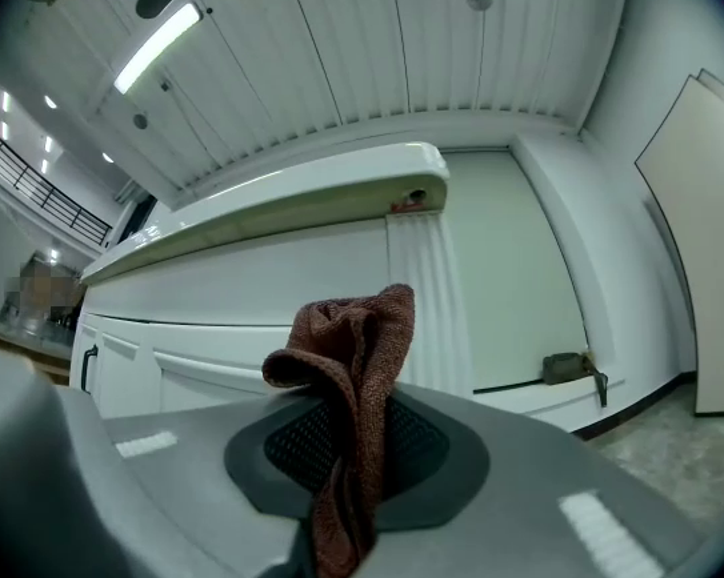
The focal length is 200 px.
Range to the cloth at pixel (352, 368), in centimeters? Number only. 9.3
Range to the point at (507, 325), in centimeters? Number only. 109.9
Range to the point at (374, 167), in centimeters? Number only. 14.5
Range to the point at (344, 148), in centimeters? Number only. 187.1
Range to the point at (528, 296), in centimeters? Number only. 111.9
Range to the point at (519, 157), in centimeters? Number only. 145.5
